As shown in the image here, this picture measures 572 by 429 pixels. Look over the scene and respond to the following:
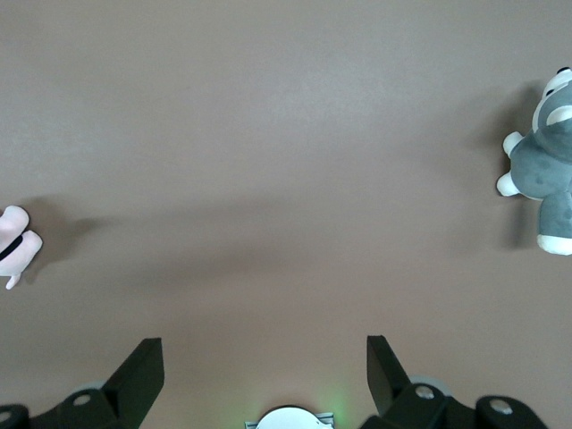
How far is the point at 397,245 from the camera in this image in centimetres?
63.8

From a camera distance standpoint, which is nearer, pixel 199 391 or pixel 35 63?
pixel 35 63

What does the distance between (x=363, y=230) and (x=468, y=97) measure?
28.8 centimetres

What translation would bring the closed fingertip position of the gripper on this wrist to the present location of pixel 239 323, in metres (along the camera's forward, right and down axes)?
(0.503, -0.084, 0.149)

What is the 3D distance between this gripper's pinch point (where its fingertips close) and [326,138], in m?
0.480

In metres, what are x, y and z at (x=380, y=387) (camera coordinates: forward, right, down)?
(0.127, 0.034, 0.064)

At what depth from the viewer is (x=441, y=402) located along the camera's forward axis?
9.9cm

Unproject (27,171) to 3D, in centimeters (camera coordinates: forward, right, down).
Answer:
(60.1, -45.8, -7.9)

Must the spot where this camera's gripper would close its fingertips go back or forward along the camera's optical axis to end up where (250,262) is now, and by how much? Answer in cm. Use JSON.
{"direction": "forward", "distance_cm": 47.7}

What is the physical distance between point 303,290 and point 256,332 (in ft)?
0.414

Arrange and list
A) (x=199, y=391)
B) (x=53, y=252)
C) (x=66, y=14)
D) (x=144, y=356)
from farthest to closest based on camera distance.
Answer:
(x=199, y=391) → (x=53, y=252) → (x=66, y=14) → (x=144, y=356)

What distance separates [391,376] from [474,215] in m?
0.598

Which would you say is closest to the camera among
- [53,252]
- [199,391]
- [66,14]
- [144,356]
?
[144,356]

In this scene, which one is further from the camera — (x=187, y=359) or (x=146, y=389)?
(x=187, y=359)

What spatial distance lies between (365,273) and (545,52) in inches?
18.88

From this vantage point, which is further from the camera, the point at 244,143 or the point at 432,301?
the point at 432,301

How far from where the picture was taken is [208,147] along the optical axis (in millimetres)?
597

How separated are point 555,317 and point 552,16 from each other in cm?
54.4

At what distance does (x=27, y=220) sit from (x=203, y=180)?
1.053ft

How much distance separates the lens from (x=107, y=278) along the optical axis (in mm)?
644

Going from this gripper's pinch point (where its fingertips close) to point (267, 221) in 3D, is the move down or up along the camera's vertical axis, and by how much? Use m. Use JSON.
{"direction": "up", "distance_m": 0.050}

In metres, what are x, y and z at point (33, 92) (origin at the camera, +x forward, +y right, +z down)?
(0.575, -0.427, -0.207)

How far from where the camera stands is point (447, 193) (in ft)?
2.029

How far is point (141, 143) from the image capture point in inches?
23.40

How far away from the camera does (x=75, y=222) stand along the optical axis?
24.46 inches

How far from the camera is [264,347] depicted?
67.7 cm

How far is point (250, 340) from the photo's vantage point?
0.674 metres
